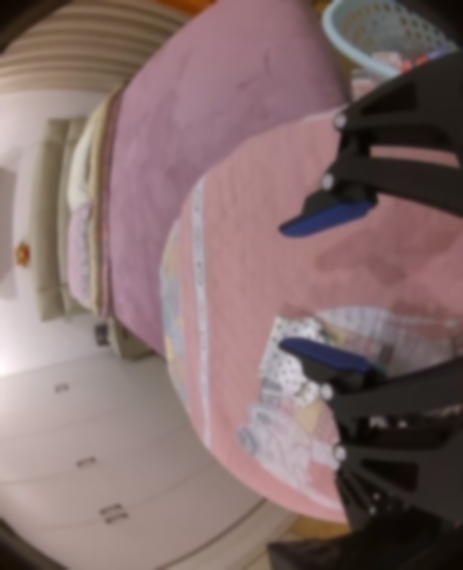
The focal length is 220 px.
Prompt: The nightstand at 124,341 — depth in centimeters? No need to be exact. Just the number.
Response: 189

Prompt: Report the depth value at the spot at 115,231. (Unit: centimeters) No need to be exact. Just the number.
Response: 112

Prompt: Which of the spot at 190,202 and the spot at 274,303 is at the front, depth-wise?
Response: spot at 274,303

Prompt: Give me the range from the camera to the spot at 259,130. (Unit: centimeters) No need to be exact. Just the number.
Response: 40

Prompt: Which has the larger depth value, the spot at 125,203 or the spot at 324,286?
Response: spot at 125,203

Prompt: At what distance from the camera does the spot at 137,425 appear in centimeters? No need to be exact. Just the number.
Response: 114

